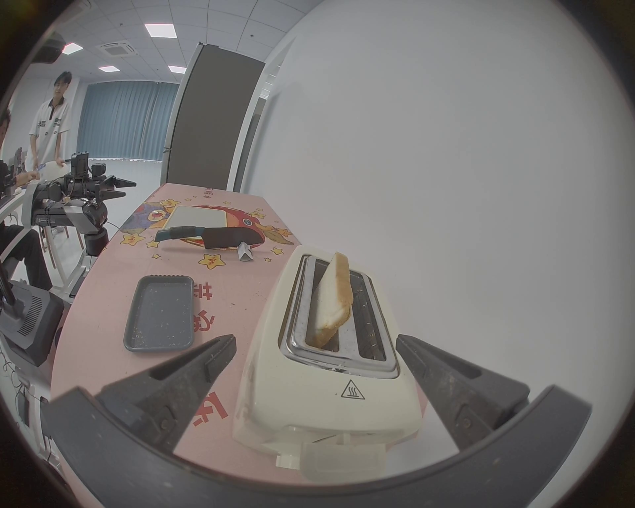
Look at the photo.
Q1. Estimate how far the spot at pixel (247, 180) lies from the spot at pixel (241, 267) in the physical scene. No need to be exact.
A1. 1.31m

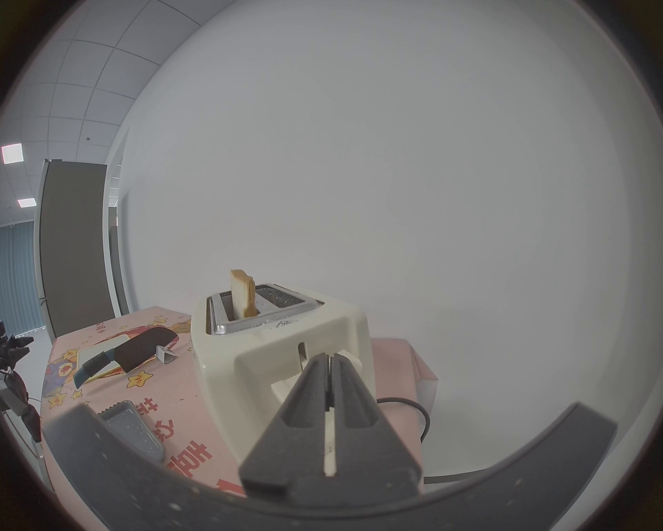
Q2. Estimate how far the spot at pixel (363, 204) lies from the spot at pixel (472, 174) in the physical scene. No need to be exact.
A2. 0.24m

